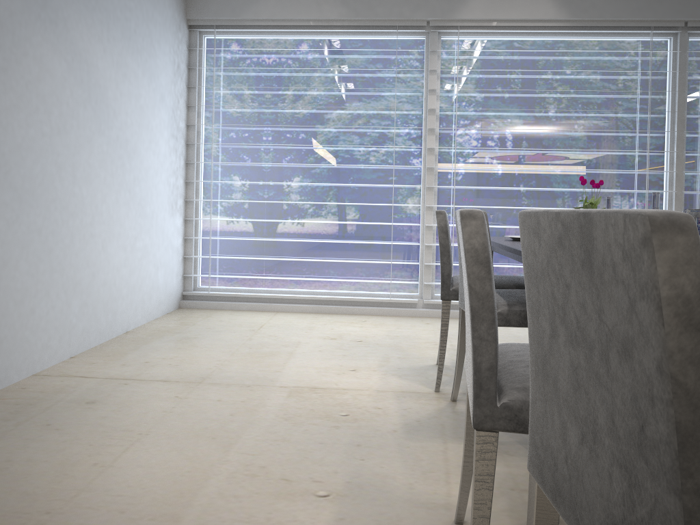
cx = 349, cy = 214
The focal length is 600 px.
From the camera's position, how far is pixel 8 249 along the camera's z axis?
8.01 ft

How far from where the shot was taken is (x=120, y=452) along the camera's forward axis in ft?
6.02

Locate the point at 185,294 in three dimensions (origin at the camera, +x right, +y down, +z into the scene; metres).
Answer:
(-1.22, 0.59, 4.47)

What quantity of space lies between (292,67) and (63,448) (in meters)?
3.27

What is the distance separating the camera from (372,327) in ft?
12.7

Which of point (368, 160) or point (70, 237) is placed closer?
point (70, 237)

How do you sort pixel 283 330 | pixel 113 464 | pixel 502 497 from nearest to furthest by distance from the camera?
pixel 502 497, pixel 113 464, pixel 283 330

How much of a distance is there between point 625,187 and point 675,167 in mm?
349

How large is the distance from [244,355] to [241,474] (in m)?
1.39

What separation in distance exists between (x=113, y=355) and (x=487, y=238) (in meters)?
2.48

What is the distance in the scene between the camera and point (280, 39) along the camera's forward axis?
4.53 metres

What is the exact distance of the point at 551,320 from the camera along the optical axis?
754 millimetres

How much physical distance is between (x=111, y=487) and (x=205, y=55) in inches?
141

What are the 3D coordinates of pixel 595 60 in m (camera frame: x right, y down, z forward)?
(1.78, -1.12, 4.37)

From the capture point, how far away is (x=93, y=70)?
309 centimetres

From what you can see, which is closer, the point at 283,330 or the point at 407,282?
the point at 283,330

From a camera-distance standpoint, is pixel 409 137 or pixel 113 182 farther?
pixel 409 137

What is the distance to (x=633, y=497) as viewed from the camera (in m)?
0.56

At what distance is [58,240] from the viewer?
2.80m

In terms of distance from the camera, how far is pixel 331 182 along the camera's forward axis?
14.8ft

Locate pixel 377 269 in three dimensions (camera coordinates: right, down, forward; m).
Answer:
(0.21, 0.41, 4.49)

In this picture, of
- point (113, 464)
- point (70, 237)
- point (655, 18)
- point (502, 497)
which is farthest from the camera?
point (655, 18)

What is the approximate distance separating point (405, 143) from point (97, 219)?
7.35 ft
